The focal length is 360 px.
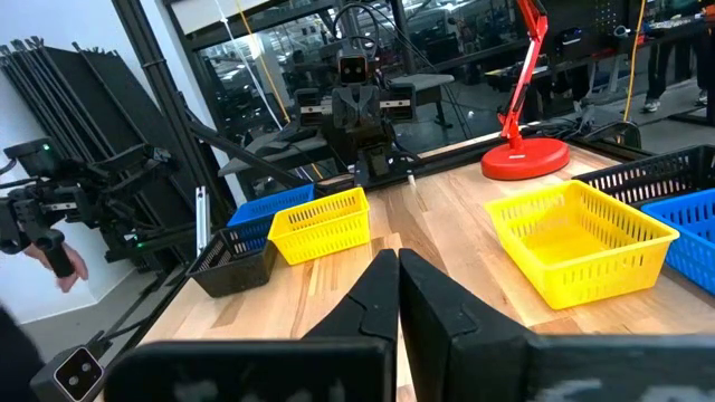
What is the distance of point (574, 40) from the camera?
2.02 meters

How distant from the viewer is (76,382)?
0.38 m

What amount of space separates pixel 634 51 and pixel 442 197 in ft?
7.30

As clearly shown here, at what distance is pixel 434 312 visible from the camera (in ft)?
0.22

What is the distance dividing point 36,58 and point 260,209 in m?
2.53

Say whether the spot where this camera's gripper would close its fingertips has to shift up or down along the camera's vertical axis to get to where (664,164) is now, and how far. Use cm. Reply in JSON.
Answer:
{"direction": "up", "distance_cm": 6.2}

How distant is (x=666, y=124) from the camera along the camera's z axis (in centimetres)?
287.9

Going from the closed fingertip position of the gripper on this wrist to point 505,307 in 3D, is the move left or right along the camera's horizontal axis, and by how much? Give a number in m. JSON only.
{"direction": "right", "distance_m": 0.127}

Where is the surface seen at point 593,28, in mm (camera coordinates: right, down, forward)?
(1333, -996, 2050)

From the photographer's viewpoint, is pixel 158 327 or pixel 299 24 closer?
pixel 158 327

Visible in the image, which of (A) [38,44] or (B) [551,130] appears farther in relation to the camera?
(A) [38,44]

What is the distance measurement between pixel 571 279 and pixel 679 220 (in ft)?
0.41

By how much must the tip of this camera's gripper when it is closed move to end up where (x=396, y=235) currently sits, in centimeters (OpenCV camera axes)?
(4.0, 3.3, 43.8)

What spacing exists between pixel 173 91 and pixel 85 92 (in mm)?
2344

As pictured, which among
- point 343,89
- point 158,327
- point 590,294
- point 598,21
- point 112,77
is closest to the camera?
point 590,294

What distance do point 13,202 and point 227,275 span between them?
43.6cm

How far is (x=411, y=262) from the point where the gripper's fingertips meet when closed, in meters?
0.02

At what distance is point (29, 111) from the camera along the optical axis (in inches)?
93.70

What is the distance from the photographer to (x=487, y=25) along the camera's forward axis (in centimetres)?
342.2

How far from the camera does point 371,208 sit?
0.67 m

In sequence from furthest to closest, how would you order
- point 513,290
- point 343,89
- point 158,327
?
point 343,89, point 158,327, point 513,290

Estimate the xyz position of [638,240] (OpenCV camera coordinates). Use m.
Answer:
(0.251, 0.036, 0.324)

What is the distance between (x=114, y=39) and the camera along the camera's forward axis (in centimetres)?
280.2

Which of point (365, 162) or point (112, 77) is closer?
point (365, 162)

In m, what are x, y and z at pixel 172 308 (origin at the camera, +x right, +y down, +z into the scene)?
(-0.280, 0.159, 0.524)

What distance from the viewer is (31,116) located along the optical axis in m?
2.39

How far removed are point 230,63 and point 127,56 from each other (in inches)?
33.44
